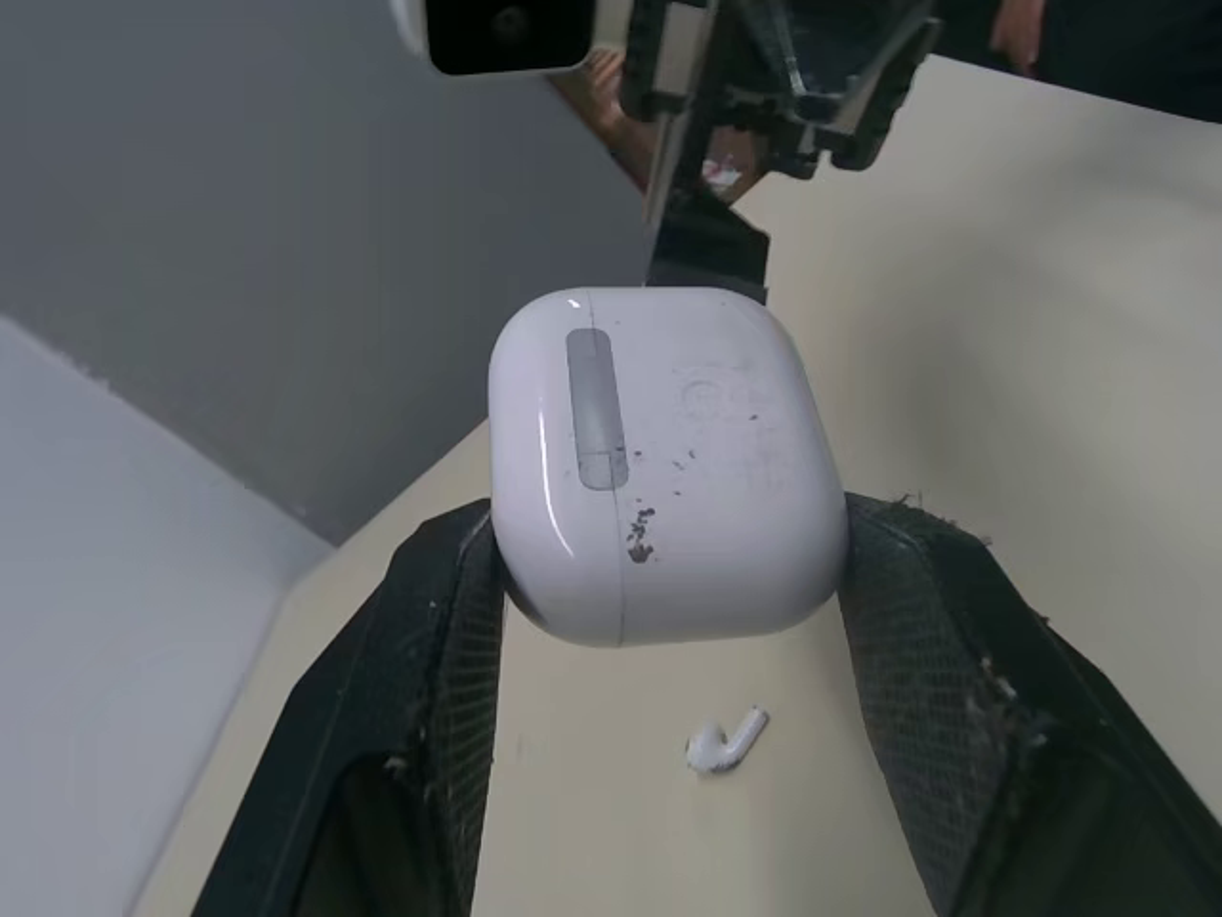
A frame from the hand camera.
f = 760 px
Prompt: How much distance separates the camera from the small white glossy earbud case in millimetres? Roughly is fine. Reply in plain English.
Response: 85 millimeters.

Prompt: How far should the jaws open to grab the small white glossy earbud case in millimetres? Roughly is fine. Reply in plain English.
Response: My estimate is 41 millimeters.

